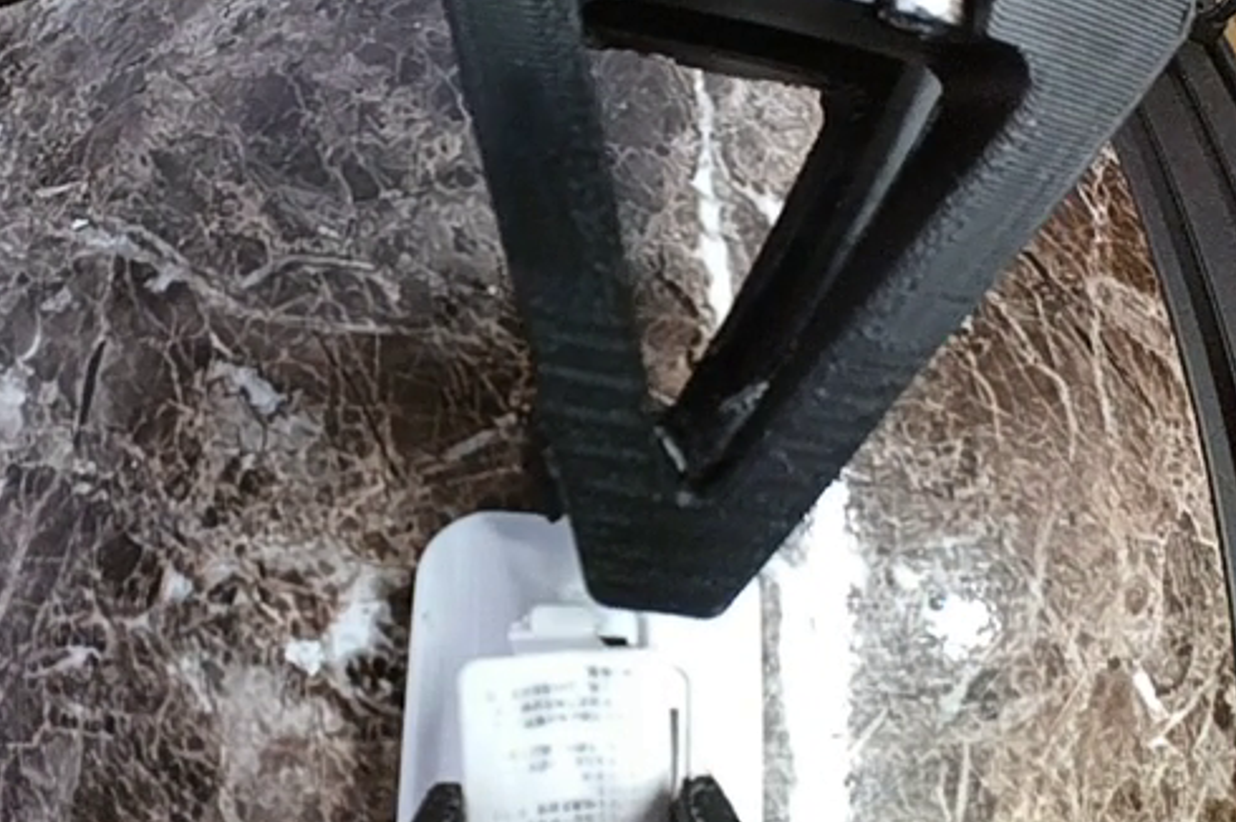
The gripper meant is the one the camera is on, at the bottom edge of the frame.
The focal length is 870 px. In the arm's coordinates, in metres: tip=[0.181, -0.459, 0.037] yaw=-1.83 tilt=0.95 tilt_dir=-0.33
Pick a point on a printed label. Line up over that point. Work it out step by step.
Printed label: pixel (566, 785)
Going straight down, the gripper lands at: (577, 817)
Offset right in the picture ~ -0.002 m
Offset up in the picture ~ 0.004 m
Picture right, in the arm's axes = (cos(yaw), sin(yaw)) = (cos(-1.83), sin(-1.83)) = (-0.256, -0.967)
Picture up, in the arm's axes = (-sin(yaw), cos(yaw)) = (0.967, -0.256)
Move = offset right * picture right + offset up * picture up = -0.002 * (-0.256, -0.967) + 0.004 * (0.967, -0.256) = (0.004, 0.001) m
Goal = tip + move = (0.181, -0.459) + (0.004, 0.001) = (0.185, -0.458) m
Distance to move = sqrt(0.004**2 + 0.001**2) = 0.004 m
Lined up already (within 0.02 m)? 0.004 < 0.02, so yes
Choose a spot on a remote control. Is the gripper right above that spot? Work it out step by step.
Remote control: pixel (490, 596)
Going straight down, the gripper lands at: (577, 817)
Offset right in the picture ~ -0.011 m
Offset up in the picture ~ 0.029 m
Picture right, in the arm's axes = (cos(yaw), sin(yaw)) = (cos(-1.83), sin(-1.83)) = (-0.256, -0.967)
Picture up, in the arm's axes = (-sin(yaw), cos(yaw)) = (0.967, -0.256)
Move = offset right * picture right + offset up * picture up = -0.011 * (-0.256, -0.967) + 0.029 * (0.967, -0.256) = (0.031, 0.003) m
Goal = tip + move = (0.181, -0.459) + (0.031, 0.003) = (0.212, -0.456) m
Distance to move = sqrt(0.031**2 + 0.003**2) = 0.031 m
Lined up (within 0.02 m)? 0.031 >= 0.02, so no
